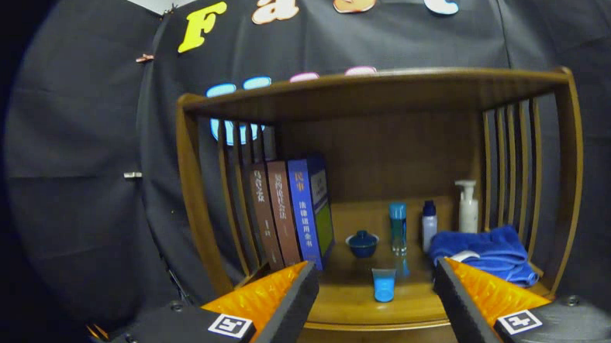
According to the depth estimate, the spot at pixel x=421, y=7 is 0.944 metres from the camera.
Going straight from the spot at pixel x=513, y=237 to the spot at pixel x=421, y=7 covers 1.295 metres.
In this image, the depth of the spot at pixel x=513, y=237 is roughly 0.329 metres.
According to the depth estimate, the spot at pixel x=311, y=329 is 0.314 metres from the camera.
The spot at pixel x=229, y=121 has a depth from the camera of 0.515 metres.
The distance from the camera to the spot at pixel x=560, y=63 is 0.563 metres.
